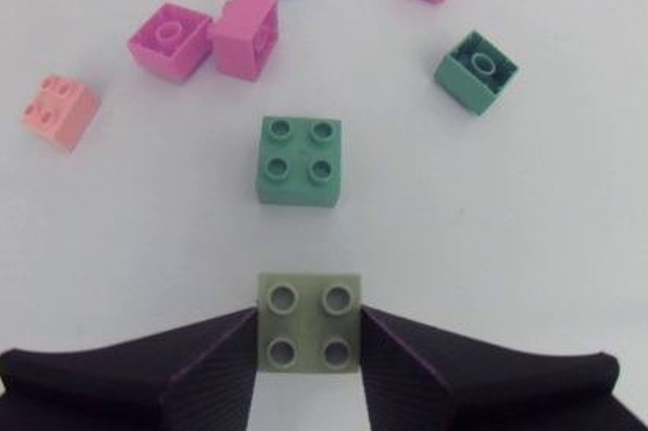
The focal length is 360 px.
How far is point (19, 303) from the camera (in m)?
0.130
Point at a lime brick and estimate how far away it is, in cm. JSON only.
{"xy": [309, 317], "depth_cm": 10.0}
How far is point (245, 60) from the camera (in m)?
0.146
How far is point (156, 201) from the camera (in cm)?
14.5
